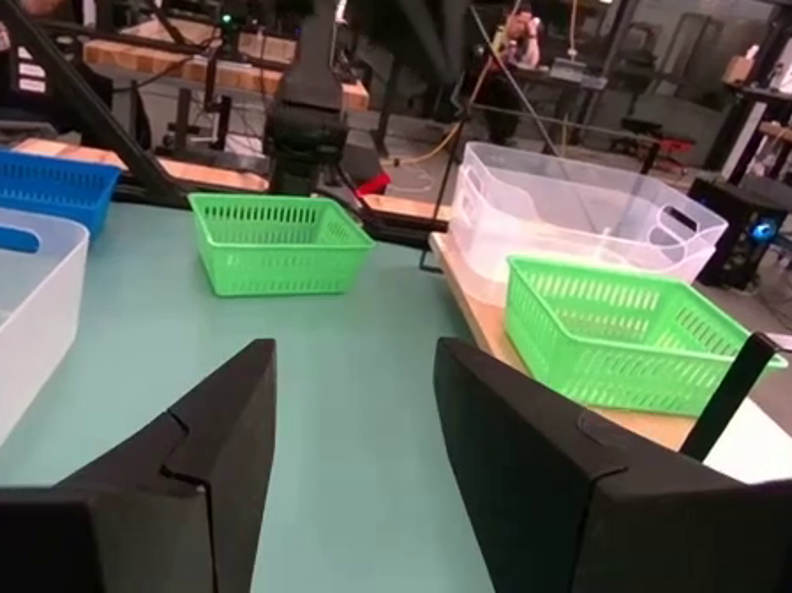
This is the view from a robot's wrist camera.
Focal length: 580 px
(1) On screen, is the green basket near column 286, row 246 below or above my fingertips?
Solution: Above
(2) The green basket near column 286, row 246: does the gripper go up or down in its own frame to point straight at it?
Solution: Down
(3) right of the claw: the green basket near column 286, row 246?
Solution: Nope
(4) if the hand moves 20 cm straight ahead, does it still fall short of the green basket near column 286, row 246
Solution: Yep
